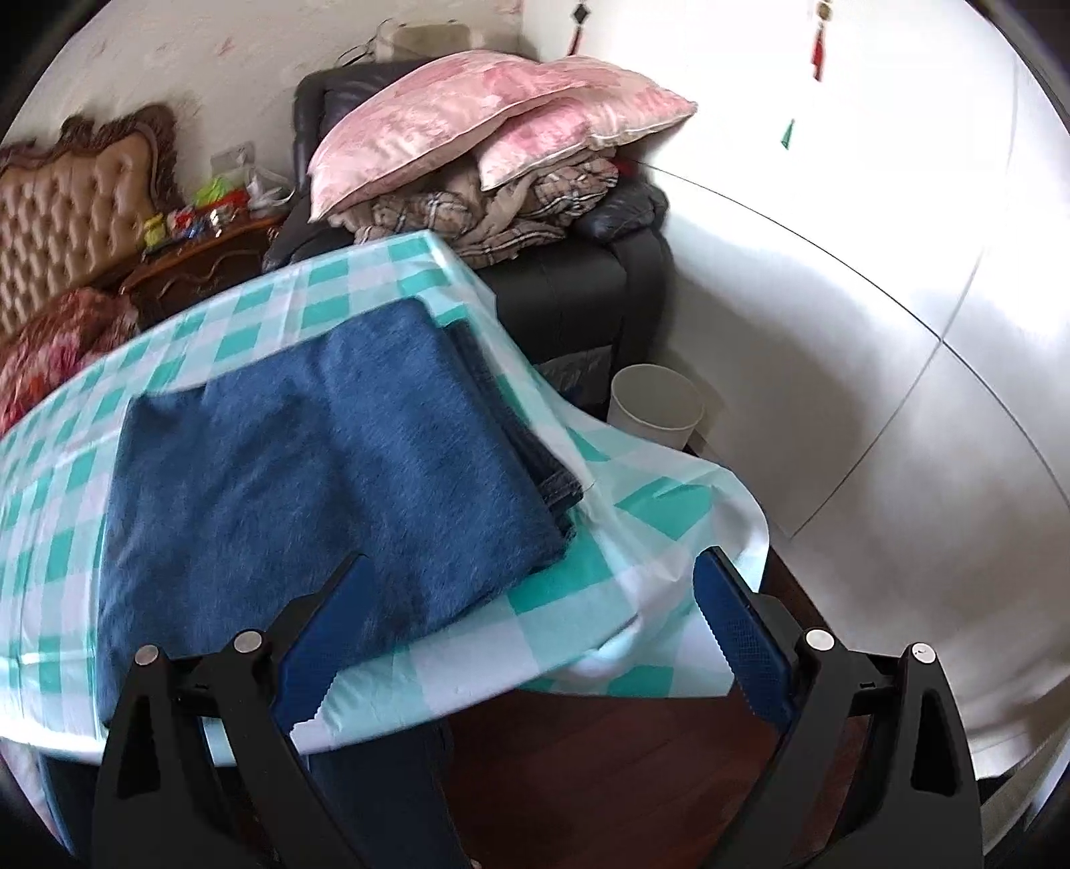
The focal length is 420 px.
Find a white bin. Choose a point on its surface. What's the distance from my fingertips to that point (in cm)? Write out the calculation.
Where the fingertips would meet: at (543, 561), depth ≈ 12.9 cm
White bin: at (655, 402), depth ≈ 98.9 cm
Forward = object depth − fingertip depth = 98.9 − 12.9 = 86.0 cm
Right of the fingertips ≈ 28.3 cm
Down from the fingertips ≈ -14.6 cm
Straight-line distance = √(forward² + right² + down²) = √(86.0² + 28.3² + (-14.6)²) = 91.7 cm
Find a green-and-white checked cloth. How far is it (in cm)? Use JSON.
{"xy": [610, 619], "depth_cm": 19.5}
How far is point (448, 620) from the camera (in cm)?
17.6
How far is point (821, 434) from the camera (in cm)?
69.5
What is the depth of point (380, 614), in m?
0.18
